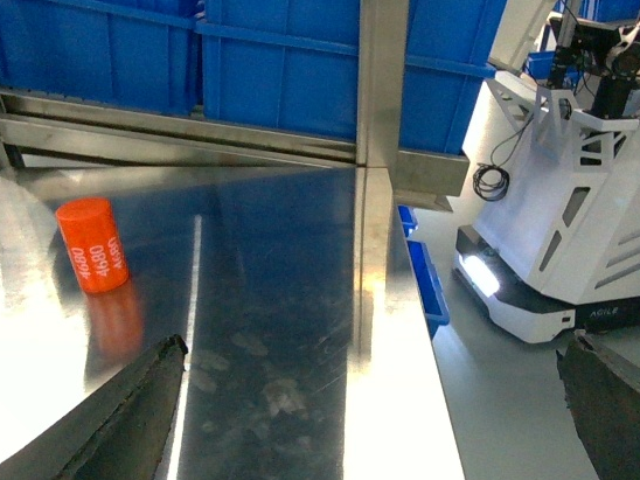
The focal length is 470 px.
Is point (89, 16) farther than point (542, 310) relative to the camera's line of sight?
No

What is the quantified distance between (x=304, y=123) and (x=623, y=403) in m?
0.766

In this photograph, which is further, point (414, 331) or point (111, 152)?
point (111, 152)

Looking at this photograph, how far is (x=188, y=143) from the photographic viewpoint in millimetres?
771

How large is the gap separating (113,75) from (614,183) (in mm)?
1276

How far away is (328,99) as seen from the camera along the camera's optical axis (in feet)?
2.567

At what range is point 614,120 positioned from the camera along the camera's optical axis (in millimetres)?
1045

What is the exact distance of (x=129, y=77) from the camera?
83.0cm

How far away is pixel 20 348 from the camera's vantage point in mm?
392

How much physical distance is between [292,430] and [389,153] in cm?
51.1

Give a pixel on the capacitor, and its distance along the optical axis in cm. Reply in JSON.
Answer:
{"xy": [92, 243], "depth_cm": 43.5}

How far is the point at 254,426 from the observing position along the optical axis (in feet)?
1.069

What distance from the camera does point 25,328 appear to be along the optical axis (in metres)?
0.415

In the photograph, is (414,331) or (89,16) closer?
(414,331)

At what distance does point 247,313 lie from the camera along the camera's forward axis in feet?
1.433

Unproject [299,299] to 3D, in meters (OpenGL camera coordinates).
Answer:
(-0.020, -0.058, -0.455)

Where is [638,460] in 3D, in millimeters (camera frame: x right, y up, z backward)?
(53, -37, -76)
